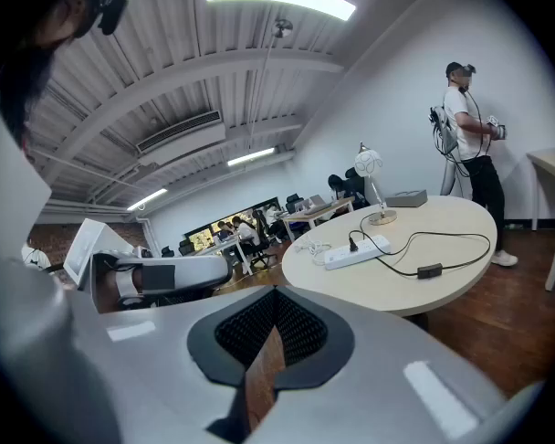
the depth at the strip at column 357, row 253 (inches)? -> Its depth is about 15.2 inches.
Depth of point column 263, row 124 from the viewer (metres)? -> About 2.654 metres from the camera.
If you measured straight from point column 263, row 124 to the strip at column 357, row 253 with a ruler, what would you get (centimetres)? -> It's about 323.8 centimetres.
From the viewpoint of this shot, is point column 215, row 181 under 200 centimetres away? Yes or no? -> No
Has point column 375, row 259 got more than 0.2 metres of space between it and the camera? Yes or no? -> Yes
